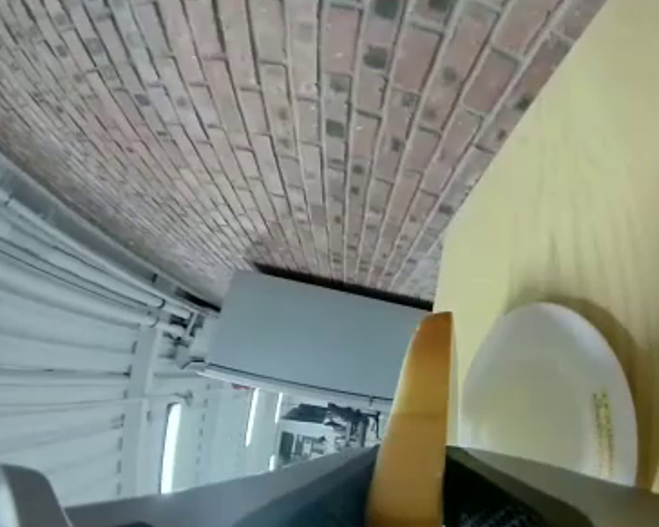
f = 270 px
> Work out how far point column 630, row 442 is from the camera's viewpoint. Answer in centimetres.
4.0 cm
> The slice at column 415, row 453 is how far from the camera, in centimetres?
8.0 cm
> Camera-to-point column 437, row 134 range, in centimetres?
50.8 cm
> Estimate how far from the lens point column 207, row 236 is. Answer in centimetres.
139.3 cm
